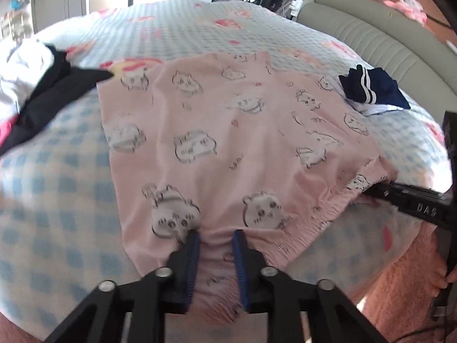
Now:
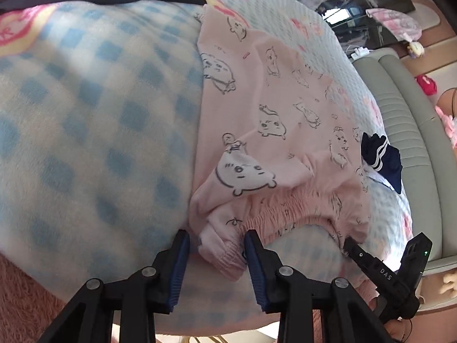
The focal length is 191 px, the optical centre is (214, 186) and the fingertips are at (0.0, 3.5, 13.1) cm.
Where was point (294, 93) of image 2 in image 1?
[226, 94]
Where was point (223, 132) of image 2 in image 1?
[141, 187]
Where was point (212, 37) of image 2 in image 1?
[115, 109]
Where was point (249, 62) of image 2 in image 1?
[155, 104]
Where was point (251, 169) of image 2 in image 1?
[182, 206]
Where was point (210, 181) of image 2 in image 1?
[148, 235]
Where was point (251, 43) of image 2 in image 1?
[152, 85]
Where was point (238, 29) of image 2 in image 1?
[136, 82]
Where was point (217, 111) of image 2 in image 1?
[132, 174]
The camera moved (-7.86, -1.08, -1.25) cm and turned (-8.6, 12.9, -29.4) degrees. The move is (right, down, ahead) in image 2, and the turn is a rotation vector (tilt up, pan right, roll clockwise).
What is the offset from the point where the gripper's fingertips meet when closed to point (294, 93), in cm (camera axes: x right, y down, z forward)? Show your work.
In image 1: (226, 94)
Lens distortion: too large to triangulate
Depth by eye: about 20.9 cm
Right of the camera: about 10.2 cm
Down from the camera: about -11.9 cm
From the fingertips = (right, down, depth) - fingertips = (10.2, -11.9, 20.9) - (0.0, 3.5, 13.1) = (10.2, -15.4, 7.8) cm
Would closing now pinch that exact spot? no
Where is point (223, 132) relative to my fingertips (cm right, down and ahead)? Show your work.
In image 1: (141, 187)
Lens distortion: small
Corrected for the turn = (141, 187) rotated by (8.6, -12.9, 29.4) degrees = (104, 104)
Shift in x = 104 - 223 = -119 px
Pixels from centre = 104 - 214 = -110 px
Depth = (focal length * move right - pixels from centre * move ahead) / shift = (191 * (-7.86) - (-110) * (-1.25)) / (-119) = (-1501.26 - 137.5) / (-119) = -1638.76 / (-119) = 13.8 cm
Right of the camera = (x - centre x) * depth / focal length = (223 - 214) * 13.8 / 191 = 0.7 cm
Down from the camera = (y - centre y) * depth / focal length = (132 - 186) * 13.8 / 191 = -3.9 cm
From the fingertips = (right, down, depth) - fingertips = (0.7, -3.9, 13.8) - (0.0, 3.5, 13.1) = (0.7, -7.4, 0.7) cm
Would closing now pinch that exact spot? no
